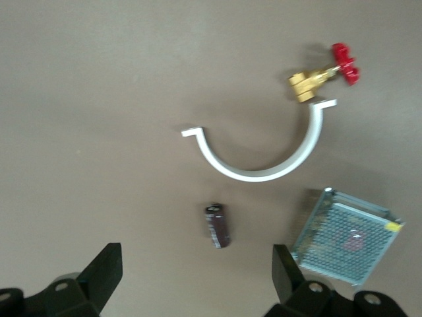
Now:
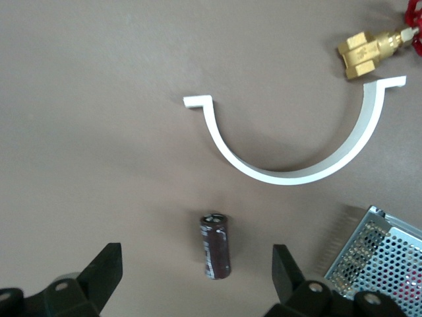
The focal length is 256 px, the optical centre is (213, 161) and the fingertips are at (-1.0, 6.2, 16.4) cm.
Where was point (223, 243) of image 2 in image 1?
[224, 224]
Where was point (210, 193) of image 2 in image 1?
[209, 189]
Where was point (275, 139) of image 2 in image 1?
[251, 148]
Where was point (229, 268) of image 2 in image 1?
[230, 239]
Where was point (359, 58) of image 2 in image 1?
[301, 90]
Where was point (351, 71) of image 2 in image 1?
[297, 98]
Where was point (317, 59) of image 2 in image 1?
[274, 89]
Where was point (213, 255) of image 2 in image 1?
[217, 233]
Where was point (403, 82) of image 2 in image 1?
[334, 103]
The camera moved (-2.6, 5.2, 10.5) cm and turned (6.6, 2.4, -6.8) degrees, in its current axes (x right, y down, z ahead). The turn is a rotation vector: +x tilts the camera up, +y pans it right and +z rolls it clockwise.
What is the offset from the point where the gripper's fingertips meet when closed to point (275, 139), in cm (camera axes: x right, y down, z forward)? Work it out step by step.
In image 1: (251, 148)
Lens distortion: small
Corrected for the turn = (251, 148) rotated by (-6.6, -2.4, 6.8) degrees = (240, 181)
Parallax in y = 181 − 139 = 42 px
Pixels from centre = 181 − 161 = 20 px
Depth = (focal length × move down − pixels from centre × move ahead) ÷ parallax = (256 × 5.2 − 20 × 10.5) ÷ 42 = (1331.2 − 210) ÷ 42 = 1121.2 ÷ 42 = 26.7 cm
Right of the camera = (x − centre x) × depth ÷ focal length = (275 − 213) × 26.7 ÷ 256 = 6.5 cm
Down from the camera = (y − centre y) × depth ÷ focal length = (139 − 161) × 26.7 ÷ 256 = -2.3 cm
From the fingertips = (right, down, depth) − fingertips = (6.5, -2.3, 26.7) − (-1.0, 6.2, 16.4) = (7.5, -8.5, 10.3) cm
If I closed now, would that point be between the fingertips? no
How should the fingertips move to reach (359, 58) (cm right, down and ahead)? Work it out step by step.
In image 1: (301, 90)
Lens distortion: small
Corrected for the turn = (301, 90) rotated by (-6.6, -2.4, 6.8) degrees = (293, 131)
Parallax in y = 131 − 58 = 73 px
Pixels from centre = 131 − 161 = -30 px
Depth = (focal length × move down − pixels from centre × move ahead) ÷ parallax = (256 × 5.2 − (-30) × 10.5) ÷ 73 = (1331.2 − (-315)) ÷ 73 = 1646.2 ÷ 73 = 22.6 cm
Right of the camera ≈ 13.1 cm
Down from the camera ≈ -9.1 cm
From the fingertips = (right, down, depth) − fingertips = (13.1, -9.1, 22.6) − (-1.0, 6.2, 16.4) = (14.1, -15.3, 6.2) cm
If I closed now, would that point be between the fingertips? no
